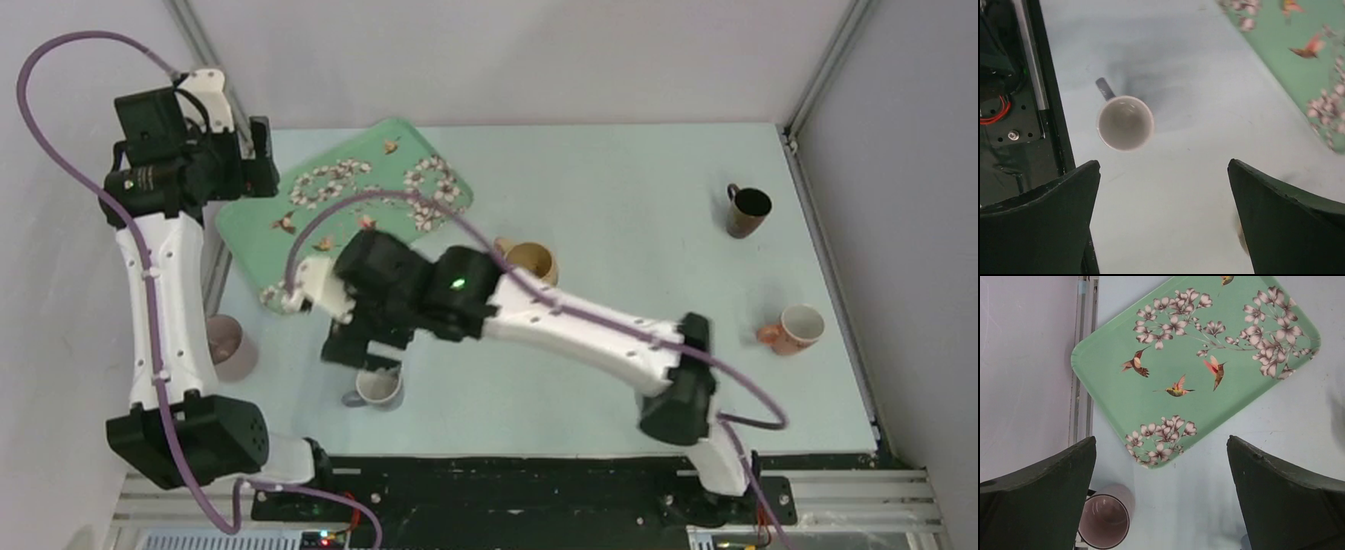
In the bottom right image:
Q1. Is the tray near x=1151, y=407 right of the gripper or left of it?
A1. left

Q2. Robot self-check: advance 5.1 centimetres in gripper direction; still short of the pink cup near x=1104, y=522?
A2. no

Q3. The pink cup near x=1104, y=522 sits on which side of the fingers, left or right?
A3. left

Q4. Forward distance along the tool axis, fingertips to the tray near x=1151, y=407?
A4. ~22 centimetres

